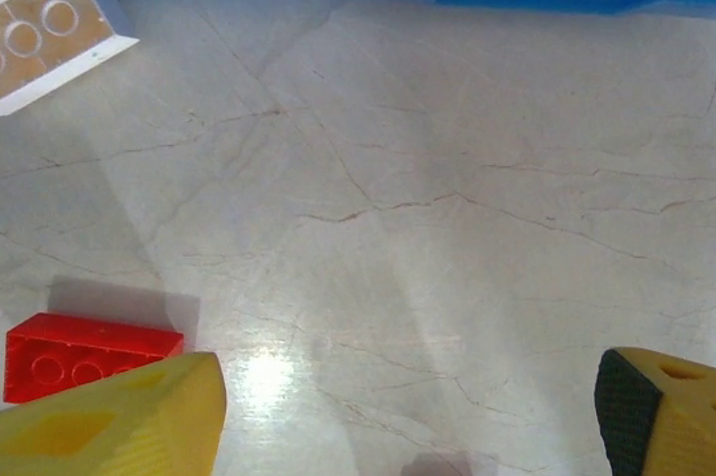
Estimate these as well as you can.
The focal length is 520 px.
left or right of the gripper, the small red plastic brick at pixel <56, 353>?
Measured against the claw, the small red plastic brick at pixel <56, 353> lies left.

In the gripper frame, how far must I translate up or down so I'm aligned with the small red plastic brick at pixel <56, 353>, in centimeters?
For the arm to point straight at the small red plastic brick at pixel <56, 353>, its up/down shift in gripper coordinates is 8.3 centimeters down.

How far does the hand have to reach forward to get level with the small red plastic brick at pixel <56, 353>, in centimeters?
Counting only the direction the gripper points, the small red plastic brick at pixel <56, 353> is ahead of the jaw tips by 9.0 centimeters.

